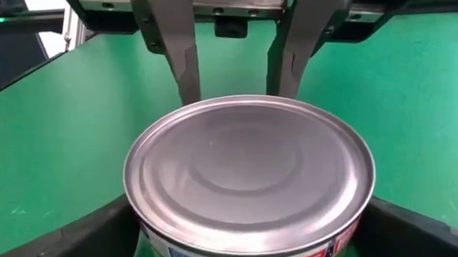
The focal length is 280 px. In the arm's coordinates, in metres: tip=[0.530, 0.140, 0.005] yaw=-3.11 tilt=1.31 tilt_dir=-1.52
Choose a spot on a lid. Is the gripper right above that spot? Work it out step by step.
Lid: at (248, 168)
Going straight down, the gripper lands at: (246, 202)
Error right in the picture ≈ 0.001 m
Error up in the picture ≈ -0.006 m (measured parallel to the ground, though from here the point appears above the landing spot)
Picture right, in the arm's axes = (cos(yaw), sin(yaw)) = (cos(-3.11), sin(-3.11)) = (-1.000, -0.032)
Picture up, in the arm's axes = (-sin(yaw), cos(yaw)) = (0.032, -1.000)
Move = error right × picture right + error up × picture up = 0.001 × (-1.000, -0.032) + (-0.006) × (0.032, -1.000) = (-0.001, 0.006) m
New position = tip + move = (0.530, 0.140) + (-0.001, 0.006) = (0.529, 0.146) m
Distance to move = √((-0.001)² + 0.006²) = 0.006 m
Lined up (within 0.02 m)? 0.006 < 0.02, so yes
